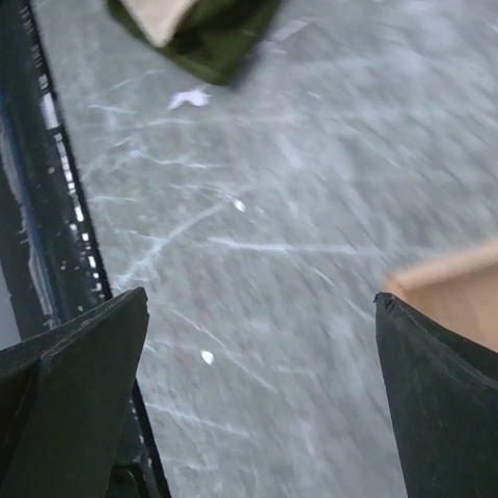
* **the green cloth located at column 222, row 28 sideways distance from gripper:** Left: 3 cm
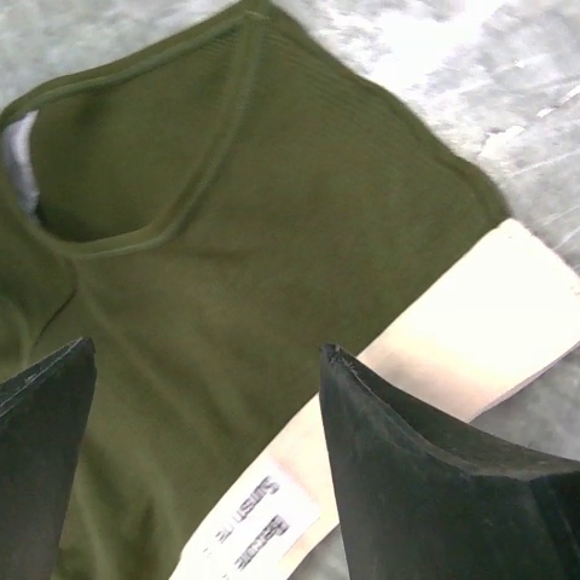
* **the white label located at column 254, row 534 sideways distance from gripper:** Right: 2 cm
